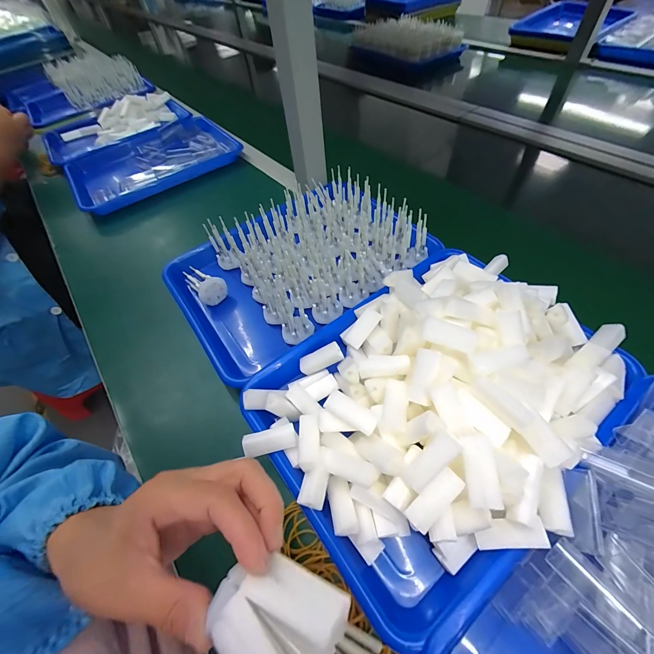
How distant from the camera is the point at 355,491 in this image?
0.241 meters

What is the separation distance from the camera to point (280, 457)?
0.271 meters

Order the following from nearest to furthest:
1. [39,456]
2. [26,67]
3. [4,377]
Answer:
[39,456] < [4,377] < [26,67]

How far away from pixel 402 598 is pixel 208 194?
2.206 feet

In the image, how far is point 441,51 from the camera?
0.935 m

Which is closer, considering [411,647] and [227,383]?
[411,647]

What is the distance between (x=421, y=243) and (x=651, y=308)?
1.660 meters

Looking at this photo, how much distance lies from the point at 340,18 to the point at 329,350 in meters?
1.776

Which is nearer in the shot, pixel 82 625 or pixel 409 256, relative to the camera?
pixel 82 625

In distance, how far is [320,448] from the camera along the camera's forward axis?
26.4 centimetres

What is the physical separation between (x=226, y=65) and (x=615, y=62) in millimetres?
1944

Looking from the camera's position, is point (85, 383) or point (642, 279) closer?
point (85, 383)

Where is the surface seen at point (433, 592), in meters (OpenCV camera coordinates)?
(0.080, 0.199, 0.229)

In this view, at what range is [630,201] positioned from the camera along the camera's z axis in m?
1.343

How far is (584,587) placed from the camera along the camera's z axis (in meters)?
0.204

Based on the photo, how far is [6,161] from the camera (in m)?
0.735

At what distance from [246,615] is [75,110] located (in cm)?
127.6

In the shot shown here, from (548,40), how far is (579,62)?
1.463 ft

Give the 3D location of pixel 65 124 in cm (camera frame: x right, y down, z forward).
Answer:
(-72.0, -55.7, 84.4)

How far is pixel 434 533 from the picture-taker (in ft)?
0.690

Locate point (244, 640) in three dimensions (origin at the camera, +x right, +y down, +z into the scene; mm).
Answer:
(-35, 133, 129)

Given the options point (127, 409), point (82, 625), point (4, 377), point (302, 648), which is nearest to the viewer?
point (302, 648)

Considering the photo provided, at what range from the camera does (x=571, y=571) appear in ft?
0.685
